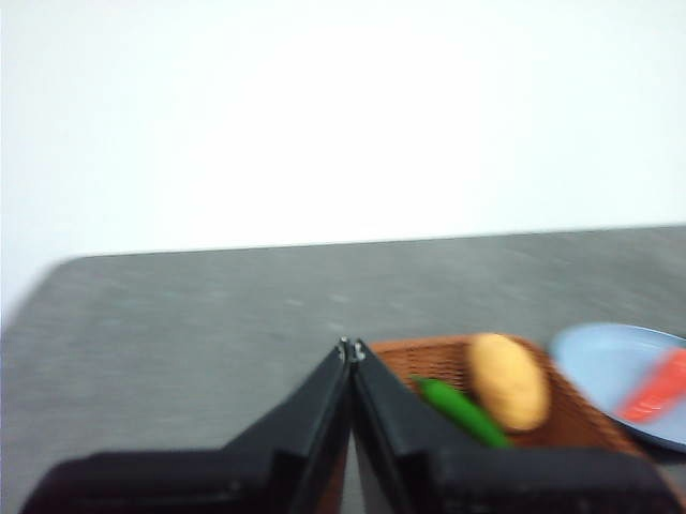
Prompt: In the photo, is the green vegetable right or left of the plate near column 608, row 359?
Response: left

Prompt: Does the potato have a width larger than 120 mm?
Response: no

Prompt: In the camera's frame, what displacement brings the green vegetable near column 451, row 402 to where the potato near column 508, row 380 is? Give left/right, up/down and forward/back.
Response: right 47 mm, then up 22 mm, then back 11 mm

